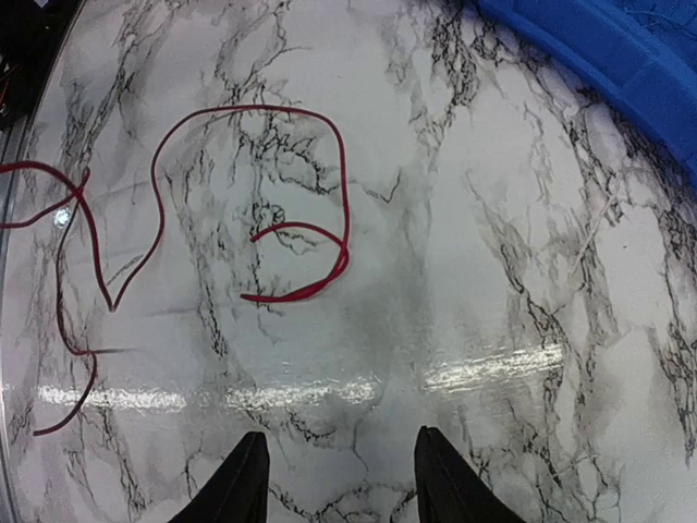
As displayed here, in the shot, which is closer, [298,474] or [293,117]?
[298,474]

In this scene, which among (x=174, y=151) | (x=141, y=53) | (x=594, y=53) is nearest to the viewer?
(x=594, y=53)

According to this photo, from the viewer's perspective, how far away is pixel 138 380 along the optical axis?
15.3cm

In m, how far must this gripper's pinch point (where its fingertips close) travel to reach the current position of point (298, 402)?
0.050

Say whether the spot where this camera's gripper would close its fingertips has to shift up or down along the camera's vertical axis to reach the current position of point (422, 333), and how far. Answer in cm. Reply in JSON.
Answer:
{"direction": "up", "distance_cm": 2.3}

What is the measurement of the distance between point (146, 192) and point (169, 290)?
0.057 meters

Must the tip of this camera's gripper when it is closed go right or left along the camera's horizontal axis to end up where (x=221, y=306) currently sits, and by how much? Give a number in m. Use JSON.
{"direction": "left", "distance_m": 0.052}

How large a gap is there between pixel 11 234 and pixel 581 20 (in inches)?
13.96

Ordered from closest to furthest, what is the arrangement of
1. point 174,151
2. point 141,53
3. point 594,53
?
point 594,53
point 174,151
point 141,53

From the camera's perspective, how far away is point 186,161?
178 millimetres

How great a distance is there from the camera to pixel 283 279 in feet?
0.506

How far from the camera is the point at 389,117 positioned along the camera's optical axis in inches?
6.54

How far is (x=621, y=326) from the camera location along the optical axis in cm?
12.7

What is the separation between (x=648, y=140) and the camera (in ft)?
0.469

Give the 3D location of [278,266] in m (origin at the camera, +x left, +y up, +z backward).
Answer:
(0.026, -0.003, -0.156)

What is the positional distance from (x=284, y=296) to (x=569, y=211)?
12.8 cm

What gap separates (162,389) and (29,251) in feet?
0.463

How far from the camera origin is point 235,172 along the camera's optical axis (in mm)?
171

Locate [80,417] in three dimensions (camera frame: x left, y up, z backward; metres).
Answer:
(0.136, -0.083, -0.153)

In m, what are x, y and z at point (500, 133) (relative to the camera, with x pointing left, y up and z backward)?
(-0.074, 0.058, -0.156)

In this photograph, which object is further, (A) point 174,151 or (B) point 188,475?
(A) point 174,151

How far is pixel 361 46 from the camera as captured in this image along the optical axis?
7.10 inches

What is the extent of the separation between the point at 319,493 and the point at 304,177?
13.4 centimetres

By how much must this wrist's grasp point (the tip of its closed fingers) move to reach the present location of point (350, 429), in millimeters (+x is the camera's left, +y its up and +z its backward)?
(-3, -14, -42)

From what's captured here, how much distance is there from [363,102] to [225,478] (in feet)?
0.535

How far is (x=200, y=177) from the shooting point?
0.571 feet

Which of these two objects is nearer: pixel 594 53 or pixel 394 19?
pixel 594 53
